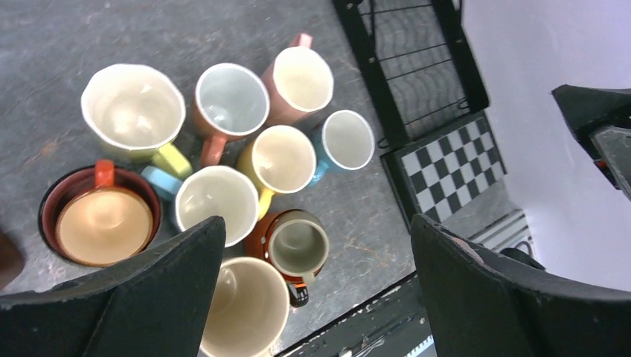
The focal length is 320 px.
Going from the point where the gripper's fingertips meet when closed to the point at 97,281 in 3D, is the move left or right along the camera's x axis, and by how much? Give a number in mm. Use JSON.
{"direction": "left", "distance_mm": 51}

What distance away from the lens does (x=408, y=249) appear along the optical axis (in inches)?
23.39

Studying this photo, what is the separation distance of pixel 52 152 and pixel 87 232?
0.15 metres

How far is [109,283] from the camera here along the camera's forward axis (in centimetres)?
7.2

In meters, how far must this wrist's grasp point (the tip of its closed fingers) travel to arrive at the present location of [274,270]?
0.18

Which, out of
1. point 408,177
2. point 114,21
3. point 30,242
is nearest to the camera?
point 30,242

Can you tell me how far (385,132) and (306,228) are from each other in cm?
27.0

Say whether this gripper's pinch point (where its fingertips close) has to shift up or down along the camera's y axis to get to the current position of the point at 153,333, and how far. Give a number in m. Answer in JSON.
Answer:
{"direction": "down", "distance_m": 0.022}

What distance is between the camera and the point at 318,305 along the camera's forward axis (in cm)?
48.5

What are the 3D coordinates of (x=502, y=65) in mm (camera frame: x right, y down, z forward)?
(435, -272, 763)

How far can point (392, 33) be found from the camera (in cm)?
62.0

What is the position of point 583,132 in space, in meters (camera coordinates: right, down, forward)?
(0.289, -0.052, 0.350)

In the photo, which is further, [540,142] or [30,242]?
[540,142]

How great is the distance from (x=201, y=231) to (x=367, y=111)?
1.664 ft

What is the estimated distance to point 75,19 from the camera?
374mm

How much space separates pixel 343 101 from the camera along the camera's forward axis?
0.56 metres

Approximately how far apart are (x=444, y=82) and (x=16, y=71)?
68.4 cm

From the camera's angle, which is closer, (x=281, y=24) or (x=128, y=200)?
(x=128, y=200)

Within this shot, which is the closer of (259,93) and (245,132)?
(245,132)

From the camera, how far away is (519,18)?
0.71 m

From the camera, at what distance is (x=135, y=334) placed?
77 millimetres

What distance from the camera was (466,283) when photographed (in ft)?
0.30

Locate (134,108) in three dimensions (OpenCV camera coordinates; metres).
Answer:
(-0.214, -0.081, 0.368)

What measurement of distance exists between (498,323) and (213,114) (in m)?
0.41

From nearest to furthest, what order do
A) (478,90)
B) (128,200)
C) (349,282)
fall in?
(128,200), (349,282), (478,90)

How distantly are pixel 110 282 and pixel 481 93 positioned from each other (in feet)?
2.49

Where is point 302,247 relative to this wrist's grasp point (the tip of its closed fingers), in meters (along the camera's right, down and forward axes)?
(-0.019, 0.060, 0.226)
